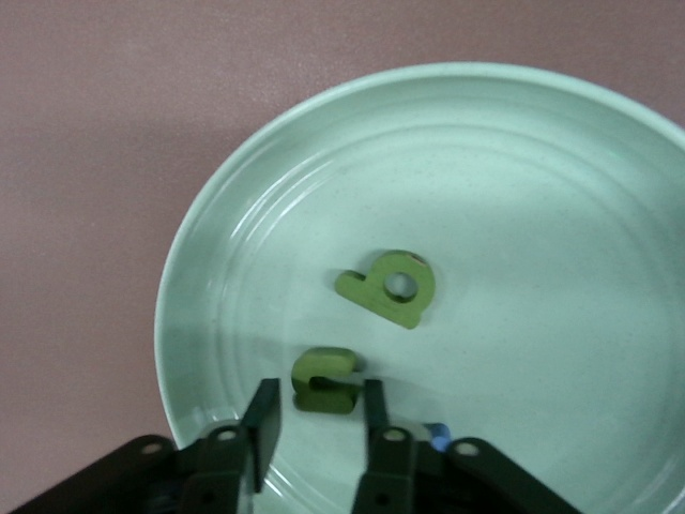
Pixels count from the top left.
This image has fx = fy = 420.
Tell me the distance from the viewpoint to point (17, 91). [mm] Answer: 168 mm
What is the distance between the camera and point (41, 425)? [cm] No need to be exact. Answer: 21 cm
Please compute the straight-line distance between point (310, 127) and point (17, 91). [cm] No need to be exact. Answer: 13 cm
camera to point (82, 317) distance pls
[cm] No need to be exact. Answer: 19 cm
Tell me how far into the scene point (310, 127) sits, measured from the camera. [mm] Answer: 128 mm
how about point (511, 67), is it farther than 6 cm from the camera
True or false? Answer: true
